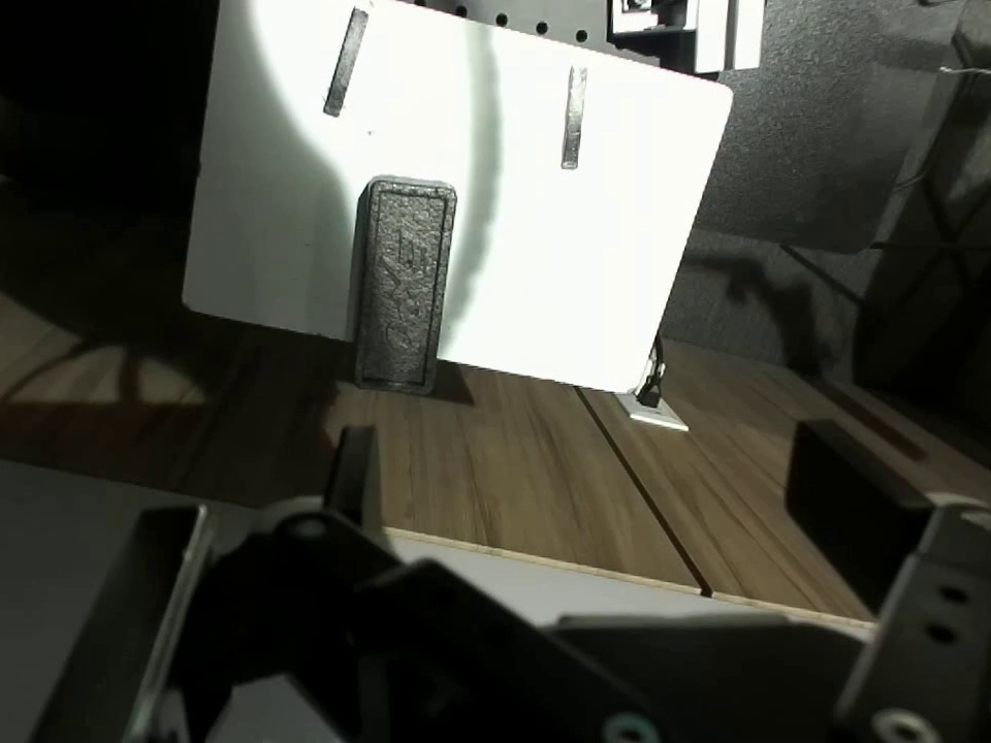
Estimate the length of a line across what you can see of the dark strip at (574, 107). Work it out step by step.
True span ≈ 5.6 cm
Endpoints: (568, 168), (579, 67)
Span in pixels = sqrt((579 - 568)^2 + (168 - 67)^2) = 102 px
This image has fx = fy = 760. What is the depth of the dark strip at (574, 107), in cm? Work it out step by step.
Distance = focal length * true span / span in pixels = 760 * 5.6 / 102 = 41.7 cm
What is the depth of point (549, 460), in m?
0.76
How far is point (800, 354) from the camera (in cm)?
145.9
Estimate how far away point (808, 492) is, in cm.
15.3
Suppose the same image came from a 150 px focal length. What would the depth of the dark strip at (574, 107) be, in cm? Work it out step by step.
Distance = focal length * true span / span in pixels = 150 * 5.6 / 102 = 8.2 cm
